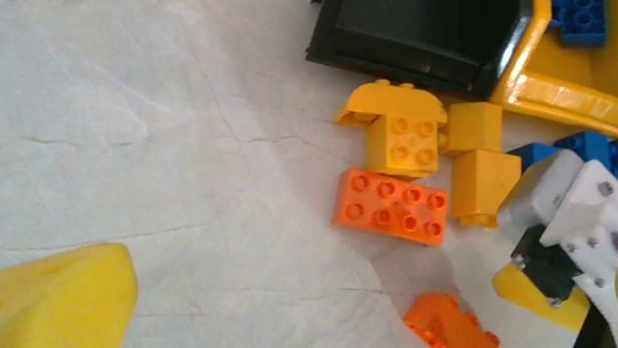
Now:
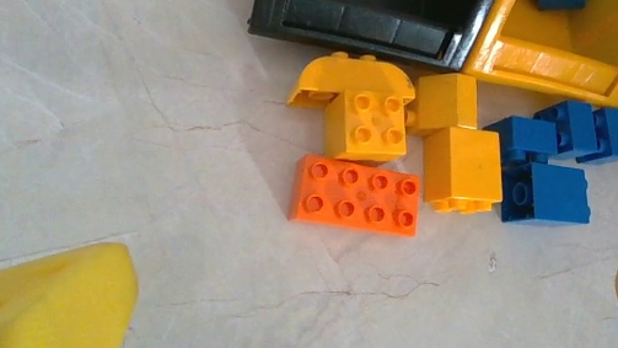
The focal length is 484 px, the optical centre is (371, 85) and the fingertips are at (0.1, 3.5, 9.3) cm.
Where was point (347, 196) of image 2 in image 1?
[384, 205]
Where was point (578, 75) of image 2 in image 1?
[595, 108]
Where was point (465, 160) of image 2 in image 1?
[489, 180]
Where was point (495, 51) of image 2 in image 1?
[520, 84]
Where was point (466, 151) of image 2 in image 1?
[490, 172]
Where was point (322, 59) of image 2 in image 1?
[367, 85]
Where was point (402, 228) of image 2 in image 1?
[431, 237]
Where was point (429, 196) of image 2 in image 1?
[456, 210]
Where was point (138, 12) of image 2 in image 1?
[212, 38]
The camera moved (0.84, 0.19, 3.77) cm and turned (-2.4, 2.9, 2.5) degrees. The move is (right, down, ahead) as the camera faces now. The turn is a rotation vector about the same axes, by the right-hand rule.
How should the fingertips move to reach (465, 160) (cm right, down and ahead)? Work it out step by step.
Same point in image 1: (489, 180)
Lens distortion: small
Without the rotation = (489, 180) rotated by (2.4, -2.9, -2.5) degrees = (466, 154)
Disparity in y = 154 − 160 = -6 px, too small to triangulate
Depth by eye ≈ 25.7 cm
Right of the camera = (x − centre x) × depth / focal length = (465 − 371) × 25.7 / 484 = 5.0 cm
Down from the camera = (y − centre y) × depth / focal length = (160 − 85) × 25.7 / 484 = 4.0 cm
From the fingertips = (right, down, depth) − fingertips = (5.0, 4.0, 25.7) − (0.1, 3.5, 9.3) = (4.9, 0.5, 16.4) cm
Is that point where the fingertips would close? no
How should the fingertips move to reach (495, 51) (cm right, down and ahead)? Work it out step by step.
Same point in image 1: (520, 84)
Lens distortion: small
Without the rotation = (520, 84) rotated by (2.4, -2.9, -2.5) degrees = (493, 58)
Disparity in y = 58 − 51 = 7 px, too small to triangulate
Depth by eye ≈ 27.3 cm
Right of the camera = (x − centre x) × depth / focal length = (495 − 371) × 27.3 / 484 = 7.0 cm
Down from the camera = (y − centre y) × depth / focal length = (51 − 85) × 27.3 / 484 = -1.9 cm
From the fingertips = (right, down, depth) − fingertips = (7.0, -1.9, 27.3) − (0.1, 3.5, 9.3) = (6.9, -5.4, 18.0) cm
Is that point where the fingertips would close? no
